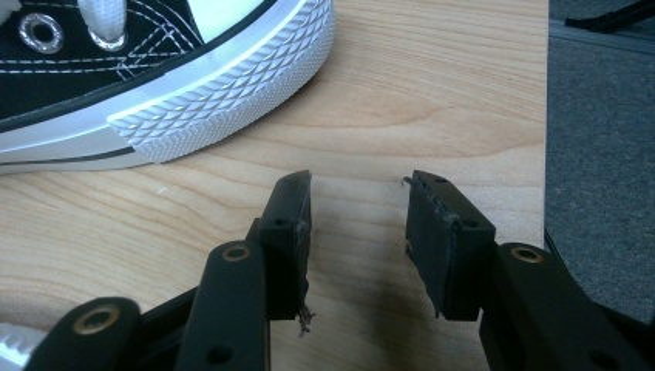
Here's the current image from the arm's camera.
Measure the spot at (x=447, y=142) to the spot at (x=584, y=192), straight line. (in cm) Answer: 85.9 cm
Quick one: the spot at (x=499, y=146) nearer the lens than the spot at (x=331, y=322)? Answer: No
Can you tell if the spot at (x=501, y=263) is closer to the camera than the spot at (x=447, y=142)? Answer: Yes
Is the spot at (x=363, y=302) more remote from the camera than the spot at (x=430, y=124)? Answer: No
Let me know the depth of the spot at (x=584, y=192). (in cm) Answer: 78.1 cm
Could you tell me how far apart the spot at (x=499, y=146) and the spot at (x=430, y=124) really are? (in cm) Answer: 2.7 cm
